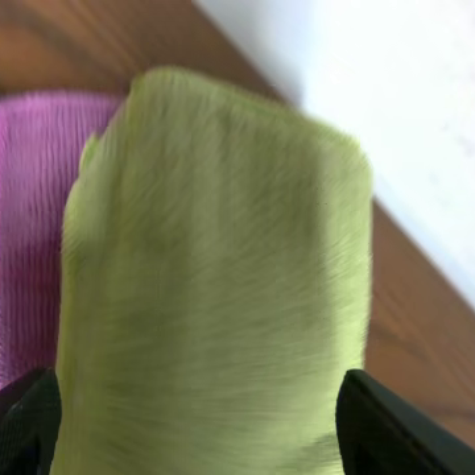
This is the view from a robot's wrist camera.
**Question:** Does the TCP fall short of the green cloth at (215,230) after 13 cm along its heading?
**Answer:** nope

